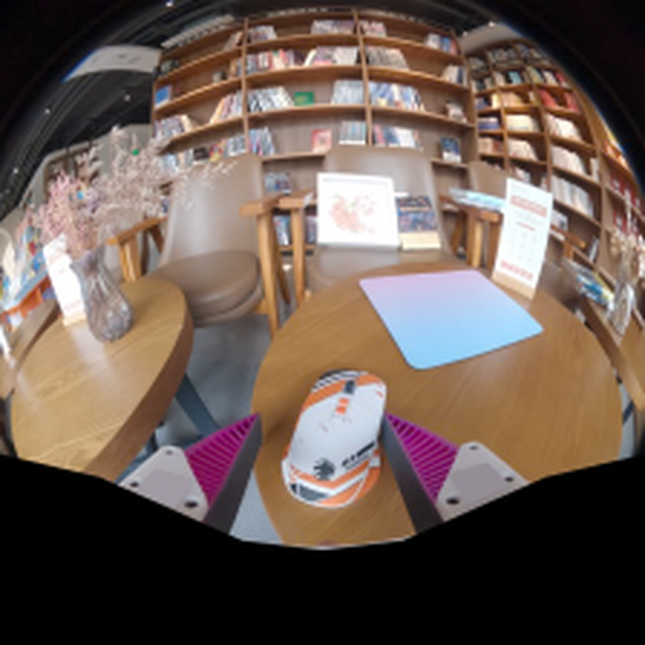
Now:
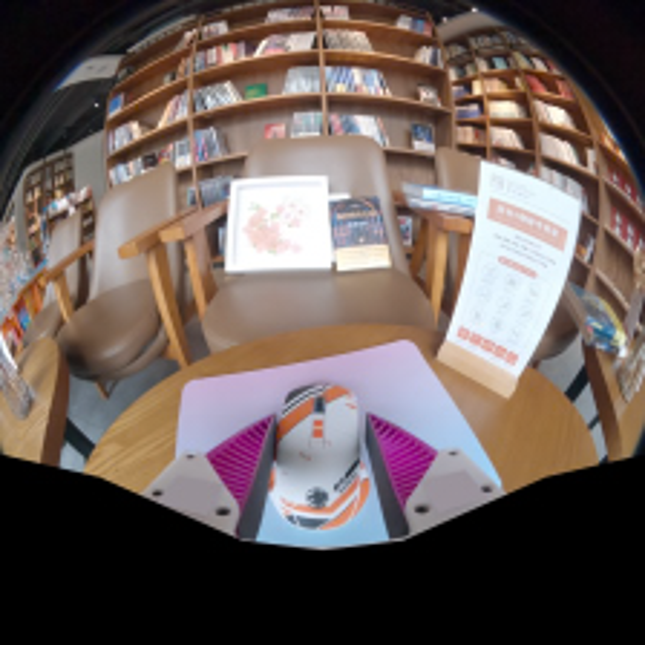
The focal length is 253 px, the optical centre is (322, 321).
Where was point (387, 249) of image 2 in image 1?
[437, 235]
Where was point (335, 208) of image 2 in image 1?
[399, 203]
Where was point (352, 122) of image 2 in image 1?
[392, 133]
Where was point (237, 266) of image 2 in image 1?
[326, 239]
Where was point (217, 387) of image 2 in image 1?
[381, 281]
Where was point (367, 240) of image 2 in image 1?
[423, 228]
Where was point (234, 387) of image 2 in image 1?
[392, 281]
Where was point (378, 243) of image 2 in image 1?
[431, 231]
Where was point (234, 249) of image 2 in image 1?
[323, 226]
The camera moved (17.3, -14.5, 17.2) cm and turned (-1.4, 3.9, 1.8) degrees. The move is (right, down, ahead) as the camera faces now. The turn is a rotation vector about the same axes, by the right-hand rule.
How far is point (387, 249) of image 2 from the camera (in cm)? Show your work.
Same point in image 1: (437, 235)
Lens distortion: too large to triangulate
Estimated depth ≈ 65.1 cm
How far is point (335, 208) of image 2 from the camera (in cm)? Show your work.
Same point in image 1: (399, 203)
Lens distortion: too large to triangulate
Estimated depth ≈ 65.2 cm
